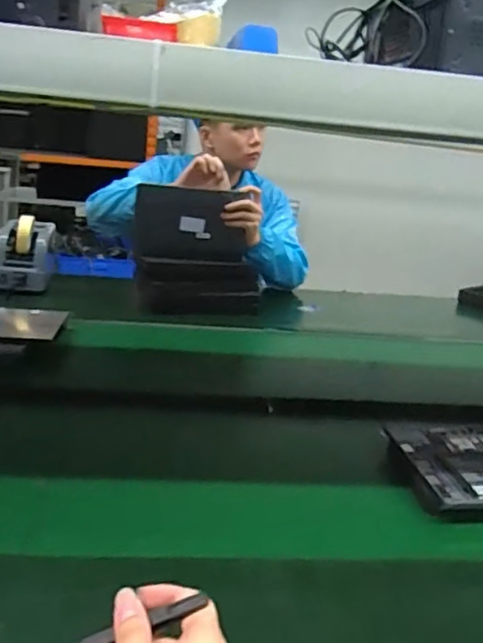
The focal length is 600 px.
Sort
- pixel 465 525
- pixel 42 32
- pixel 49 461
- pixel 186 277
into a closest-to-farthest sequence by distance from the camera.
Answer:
pixel 42 32
pixel 465 525
pixel 49 461
pixel 186 277

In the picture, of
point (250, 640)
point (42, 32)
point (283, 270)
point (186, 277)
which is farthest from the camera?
point (283, 270)

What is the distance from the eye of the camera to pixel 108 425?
0.85 m

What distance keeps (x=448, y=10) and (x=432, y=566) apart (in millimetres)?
661

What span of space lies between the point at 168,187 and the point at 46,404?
1.861ft

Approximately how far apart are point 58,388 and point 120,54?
1.836 ft

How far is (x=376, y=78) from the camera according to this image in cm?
46.4

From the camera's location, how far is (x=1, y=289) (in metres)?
1.26

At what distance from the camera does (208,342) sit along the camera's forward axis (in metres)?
1.14

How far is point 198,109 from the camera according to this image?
0.46 m

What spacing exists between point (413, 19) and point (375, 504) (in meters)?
0.66

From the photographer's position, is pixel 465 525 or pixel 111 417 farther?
pixel 111 417

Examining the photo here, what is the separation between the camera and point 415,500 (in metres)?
0.72

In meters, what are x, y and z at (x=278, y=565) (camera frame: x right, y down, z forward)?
(0.034, 0.226, 0.606)

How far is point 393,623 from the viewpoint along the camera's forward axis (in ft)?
1.81

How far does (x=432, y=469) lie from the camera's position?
75.0cm

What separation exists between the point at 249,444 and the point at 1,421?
33.7cm

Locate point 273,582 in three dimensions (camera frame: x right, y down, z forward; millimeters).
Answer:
(28, 232, 585)

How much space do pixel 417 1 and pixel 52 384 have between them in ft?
2.54

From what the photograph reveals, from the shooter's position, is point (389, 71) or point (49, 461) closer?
point (389, 71)

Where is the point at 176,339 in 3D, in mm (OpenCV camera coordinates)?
(-124, 30, 1143)

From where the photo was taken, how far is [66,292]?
1.34 m
